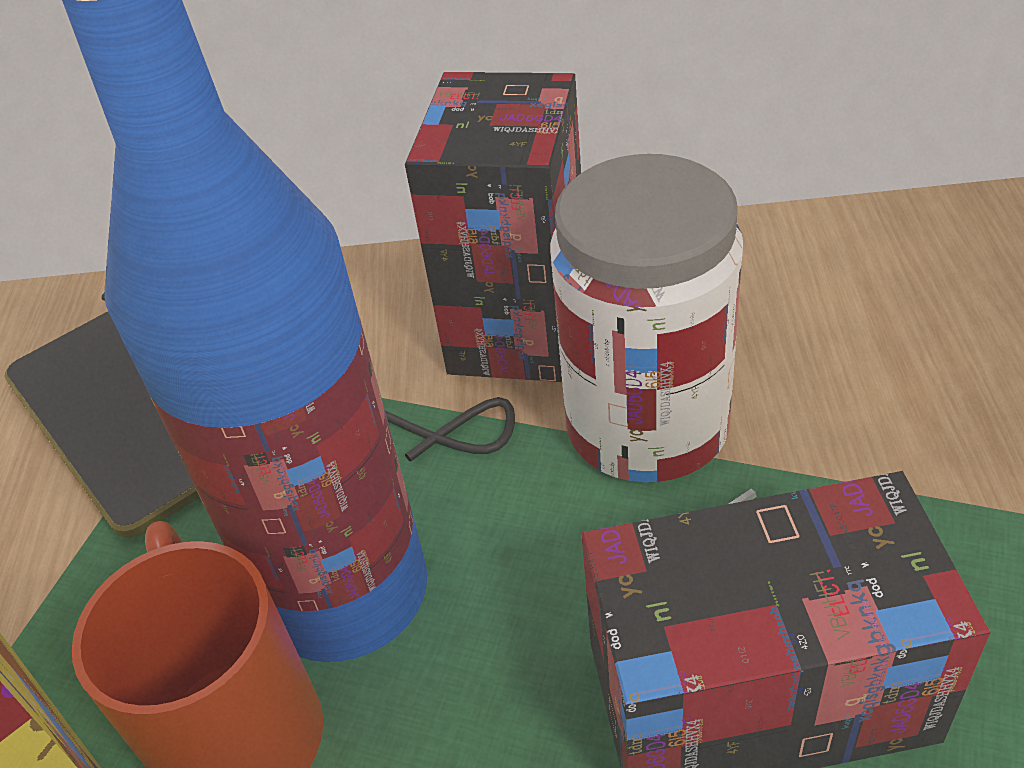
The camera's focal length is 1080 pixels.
Am I right that the box located at x=780, y=630 is closer to the camera than the jar located at x=647, y=313, or not? (Y/N)
Answer:
Y
Looking at this photo, what's the depth of the surface at x=634, y=45?
Answer:
Maybe 2103 mm.
Between the surface at x=70, y=199 and the surface at x=606, y=219, which is further from where the shot was taken?
Answer:
The surface at x=70, y=199, it's more distant.
Quick sanity check: the surface at x=342, y=608 more than 200 mm out from the camera? (Y/N)
Answer:
Y
Guess how far the mug located at x=186, y=646 is from the lens.
Answer:
It's roughly 434 mm from the lens.
